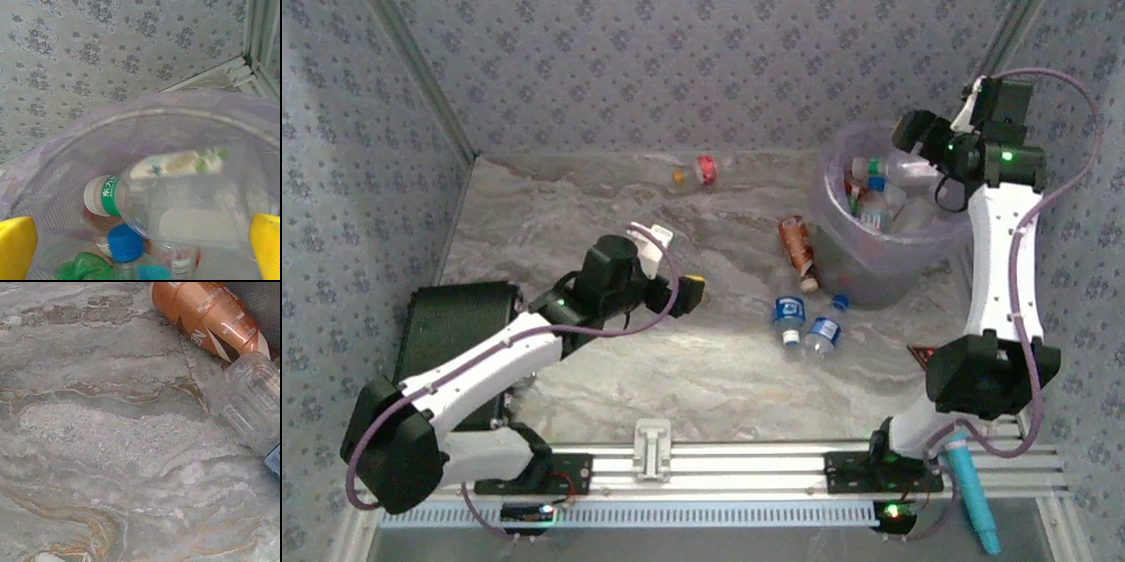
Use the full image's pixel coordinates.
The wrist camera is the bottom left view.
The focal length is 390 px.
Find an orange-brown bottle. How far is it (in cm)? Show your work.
Pixel: (206, 304)
Edges: (206, 348), (244, 309)
Size in the image = √((244 - 206)² + (348 - 309)²) = 54 px
Real size ≈ 4.9 cm
Distance from the camera = focal length · real size / size in the image = 390 · 4.9 / 54 = 35.4 cm
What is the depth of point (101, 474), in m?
0.308
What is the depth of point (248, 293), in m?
0.376
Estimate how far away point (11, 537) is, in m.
0.273
